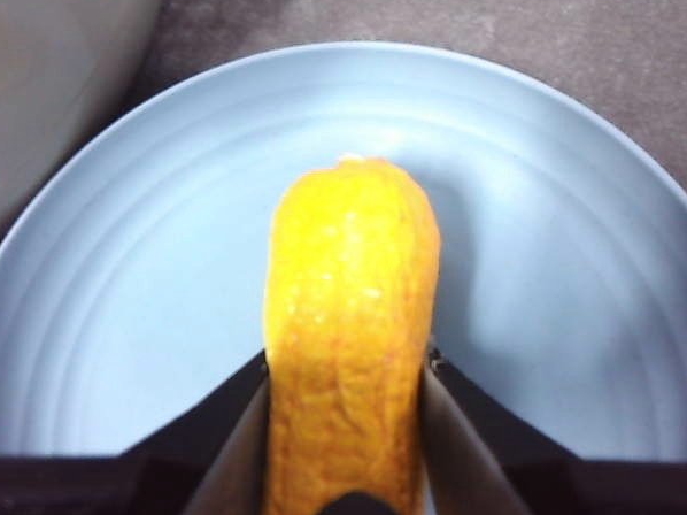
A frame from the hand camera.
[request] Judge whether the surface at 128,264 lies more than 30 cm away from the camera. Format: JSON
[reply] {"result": false}
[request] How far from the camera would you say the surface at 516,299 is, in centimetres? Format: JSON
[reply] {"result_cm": 13.6}
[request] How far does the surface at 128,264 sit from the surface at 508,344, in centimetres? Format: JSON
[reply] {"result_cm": 11.2}
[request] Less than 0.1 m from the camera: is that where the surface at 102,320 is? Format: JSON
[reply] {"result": false}
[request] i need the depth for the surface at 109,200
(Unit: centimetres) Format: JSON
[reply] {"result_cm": 15.5}
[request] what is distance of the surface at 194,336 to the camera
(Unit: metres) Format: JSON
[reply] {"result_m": 0.151}
